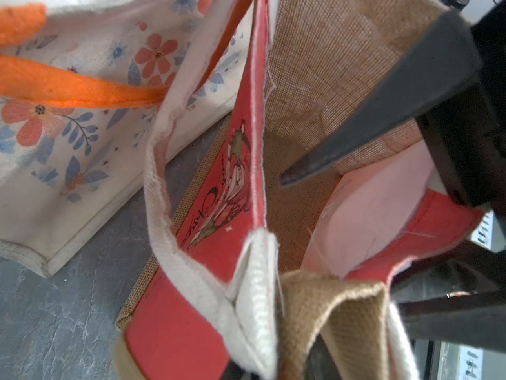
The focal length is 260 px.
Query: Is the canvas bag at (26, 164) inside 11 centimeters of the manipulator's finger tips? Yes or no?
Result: no
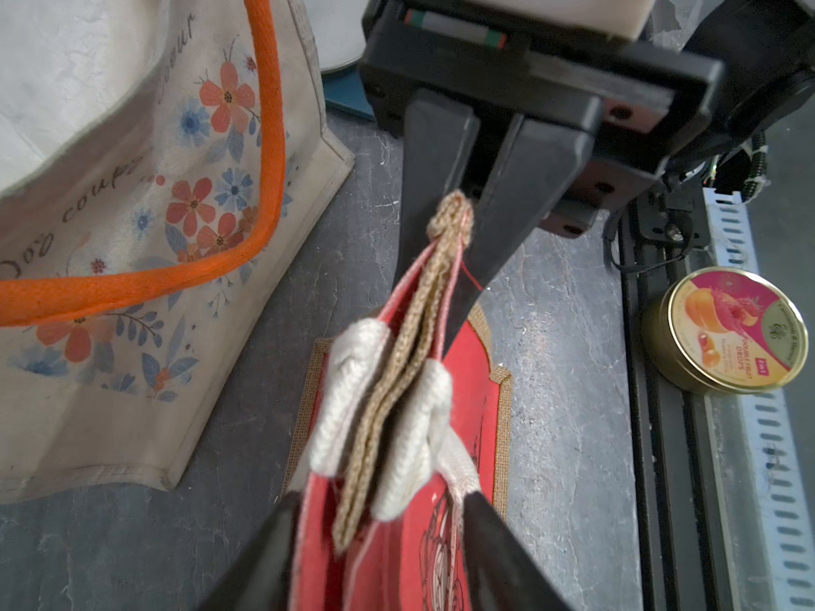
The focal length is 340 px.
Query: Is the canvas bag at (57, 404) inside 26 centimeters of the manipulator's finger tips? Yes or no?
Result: yes
